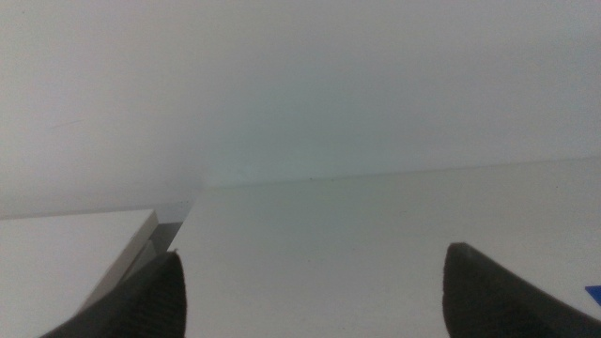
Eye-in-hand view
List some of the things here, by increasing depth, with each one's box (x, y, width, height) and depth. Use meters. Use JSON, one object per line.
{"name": "white cabinet", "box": [171, 159, 430, 179], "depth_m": 0.468}
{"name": "white cabinet", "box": [0, 210, 157, 128], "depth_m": 0.509}

